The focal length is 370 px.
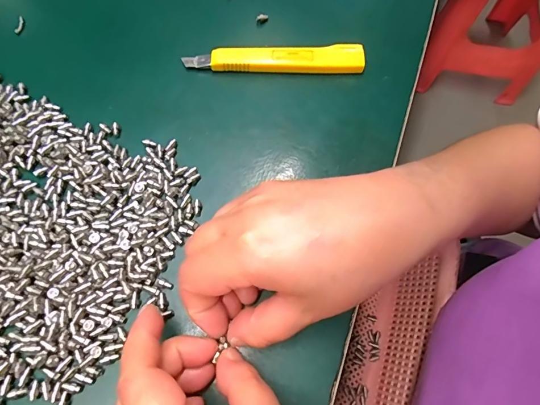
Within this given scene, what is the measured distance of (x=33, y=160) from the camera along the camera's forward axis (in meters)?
0.251

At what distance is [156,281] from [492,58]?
3.852ft

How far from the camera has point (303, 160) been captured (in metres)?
0.255

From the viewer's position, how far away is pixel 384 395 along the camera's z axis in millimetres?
333

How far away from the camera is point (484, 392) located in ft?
0.653

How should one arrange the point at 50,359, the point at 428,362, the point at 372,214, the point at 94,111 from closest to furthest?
the point at 372,214, the point at 50,359, the point at 428,362, the point at 94,111

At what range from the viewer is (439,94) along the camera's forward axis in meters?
1.212

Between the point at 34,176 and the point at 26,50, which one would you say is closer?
the point at 34,176

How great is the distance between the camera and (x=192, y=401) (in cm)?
19.2

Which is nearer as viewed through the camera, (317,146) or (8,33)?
(317,146)

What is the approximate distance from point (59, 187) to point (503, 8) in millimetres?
1499

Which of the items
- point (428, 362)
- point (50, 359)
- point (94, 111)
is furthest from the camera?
point (94, 111)

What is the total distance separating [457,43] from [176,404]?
1155 millimetres

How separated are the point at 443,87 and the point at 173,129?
1.149 metres

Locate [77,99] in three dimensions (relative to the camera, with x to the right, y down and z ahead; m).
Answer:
(-0.142, -0.076, 0.275)

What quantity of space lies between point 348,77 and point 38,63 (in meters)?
0.238

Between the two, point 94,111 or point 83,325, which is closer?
point 83,325

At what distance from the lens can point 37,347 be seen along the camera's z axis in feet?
0.671

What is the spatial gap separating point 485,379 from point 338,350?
7.9 cm

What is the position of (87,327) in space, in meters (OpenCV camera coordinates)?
(-0.104, 0.071, 0.212)

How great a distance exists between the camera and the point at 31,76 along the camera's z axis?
280 millimetres

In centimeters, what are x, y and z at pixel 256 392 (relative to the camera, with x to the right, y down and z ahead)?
(-0.6, 9.1, 17.8)

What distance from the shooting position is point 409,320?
0.345 metres
